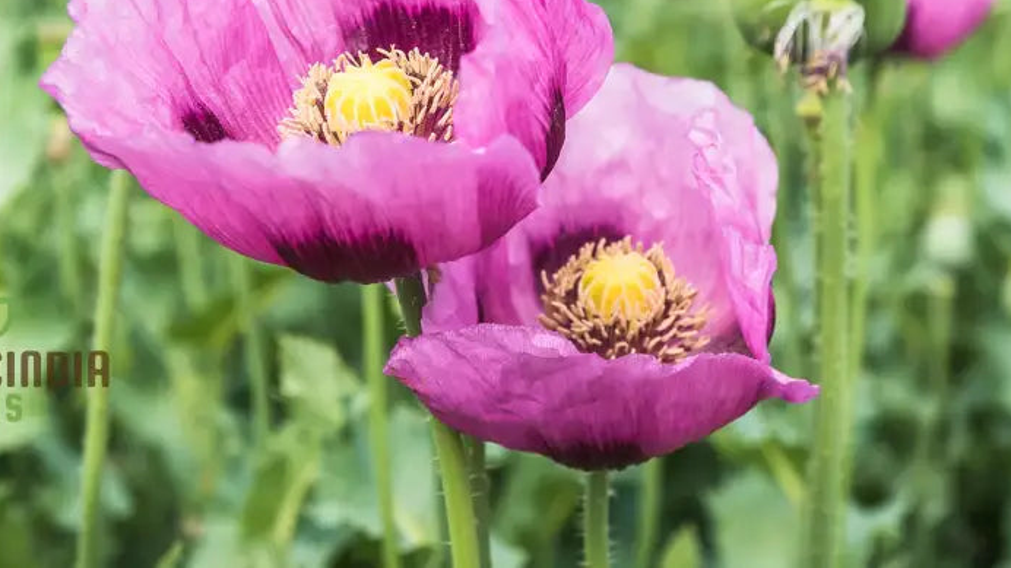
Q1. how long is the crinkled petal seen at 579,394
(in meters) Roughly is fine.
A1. 0.08 meters

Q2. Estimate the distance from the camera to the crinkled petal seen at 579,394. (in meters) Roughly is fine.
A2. 0.44 meters

